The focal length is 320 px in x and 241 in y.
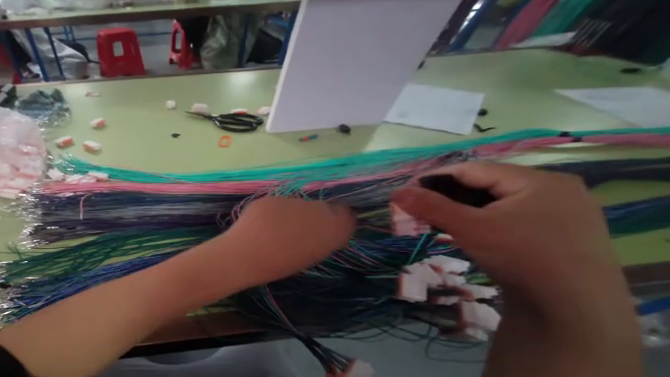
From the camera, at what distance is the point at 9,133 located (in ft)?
1.339

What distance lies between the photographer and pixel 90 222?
1.109ft

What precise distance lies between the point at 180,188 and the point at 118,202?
0.096 m

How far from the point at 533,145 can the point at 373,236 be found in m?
0.458

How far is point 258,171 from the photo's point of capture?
0.534m

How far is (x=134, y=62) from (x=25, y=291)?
2.961m

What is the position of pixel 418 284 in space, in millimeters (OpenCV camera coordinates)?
(72, 115, 349)

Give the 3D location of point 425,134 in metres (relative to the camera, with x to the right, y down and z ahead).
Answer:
(0.142, -0.123, 0.790)

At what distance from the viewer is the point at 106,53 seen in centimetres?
235.4

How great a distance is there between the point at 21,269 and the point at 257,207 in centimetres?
29.0

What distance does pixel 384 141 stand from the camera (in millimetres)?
732

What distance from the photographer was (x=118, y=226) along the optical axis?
351 millimetres

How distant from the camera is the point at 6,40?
175.3 centimetres

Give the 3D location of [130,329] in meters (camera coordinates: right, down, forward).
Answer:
(-0.113, 0.115, 0.160)

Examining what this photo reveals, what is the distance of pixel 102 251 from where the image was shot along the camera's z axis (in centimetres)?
30.9

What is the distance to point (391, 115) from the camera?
84.9 centimetres
